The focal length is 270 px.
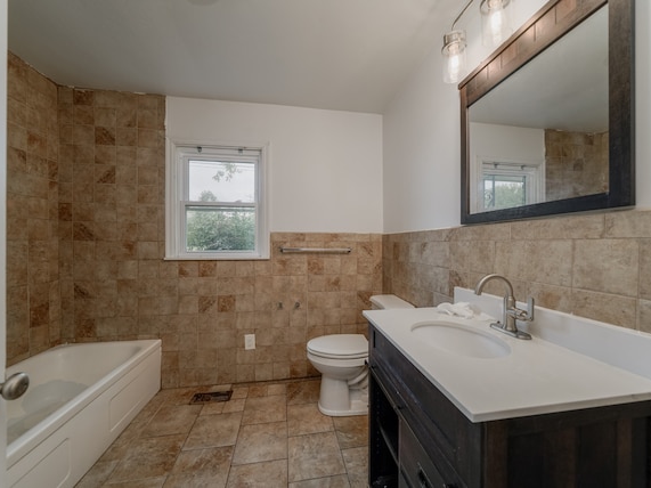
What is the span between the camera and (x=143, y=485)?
1307 millimetres

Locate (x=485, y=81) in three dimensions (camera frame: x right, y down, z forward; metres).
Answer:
(0.71, -0.72, 1.17)

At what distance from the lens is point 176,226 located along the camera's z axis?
7.17 feet

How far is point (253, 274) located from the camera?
2207mm

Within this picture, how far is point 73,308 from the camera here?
81.0 inches

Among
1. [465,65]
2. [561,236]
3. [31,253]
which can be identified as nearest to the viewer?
[561,236]

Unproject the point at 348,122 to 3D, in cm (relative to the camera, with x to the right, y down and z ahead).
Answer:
(21, -107, 234)

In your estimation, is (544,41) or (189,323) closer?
(544,41)

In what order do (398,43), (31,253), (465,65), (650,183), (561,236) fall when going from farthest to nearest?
(31,253), (398,43), (465,65), (561,236), (650,183)

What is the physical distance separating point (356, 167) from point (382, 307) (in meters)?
1.23

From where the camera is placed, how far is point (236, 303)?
7.18ft

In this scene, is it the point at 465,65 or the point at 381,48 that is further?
the point at 381,48

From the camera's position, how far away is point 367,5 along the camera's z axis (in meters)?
1.29

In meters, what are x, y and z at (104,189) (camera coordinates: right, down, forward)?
(-1.68, -0.41, 2.07)

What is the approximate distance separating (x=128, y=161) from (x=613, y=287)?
9.18 ft

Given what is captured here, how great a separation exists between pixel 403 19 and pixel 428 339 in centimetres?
158

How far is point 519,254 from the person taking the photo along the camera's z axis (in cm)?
101

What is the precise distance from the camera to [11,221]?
170 cm

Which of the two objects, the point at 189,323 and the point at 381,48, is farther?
the point at 189,323

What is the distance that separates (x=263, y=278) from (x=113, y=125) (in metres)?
1.64

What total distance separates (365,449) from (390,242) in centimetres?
140

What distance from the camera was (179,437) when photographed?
162cm

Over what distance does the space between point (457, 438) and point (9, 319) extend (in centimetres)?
252
